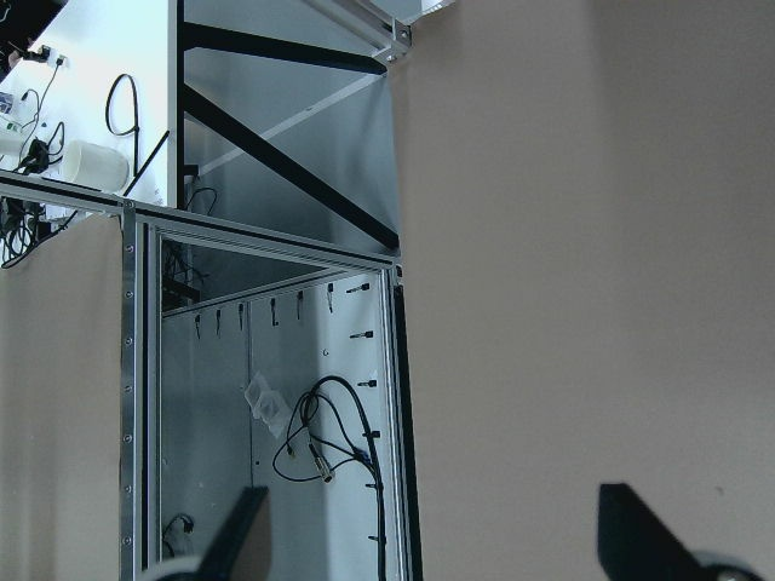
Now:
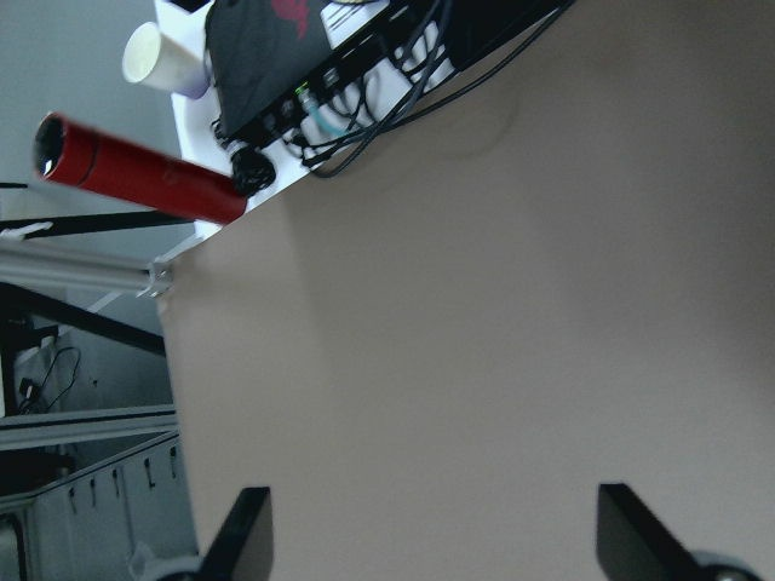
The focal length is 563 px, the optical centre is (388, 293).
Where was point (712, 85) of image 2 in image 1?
out of view
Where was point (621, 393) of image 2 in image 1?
out of view
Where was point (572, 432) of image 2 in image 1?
out of view
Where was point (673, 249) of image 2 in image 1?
out of view
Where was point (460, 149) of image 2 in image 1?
out of view
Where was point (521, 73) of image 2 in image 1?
out of view
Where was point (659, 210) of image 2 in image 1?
out of view
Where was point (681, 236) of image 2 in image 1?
out of view
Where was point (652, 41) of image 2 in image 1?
out of view
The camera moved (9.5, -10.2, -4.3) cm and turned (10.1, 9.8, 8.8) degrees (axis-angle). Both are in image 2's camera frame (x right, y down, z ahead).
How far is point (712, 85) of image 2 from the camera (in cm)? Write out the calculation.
In image 1: out of view, so can't triangulate
Depth by eye ≈ 39.8 cm
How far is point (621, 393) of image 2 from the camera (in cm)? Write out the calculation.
In image 1: out of view, so can't triangulate
Depth by eye ≈ 41.9 cm
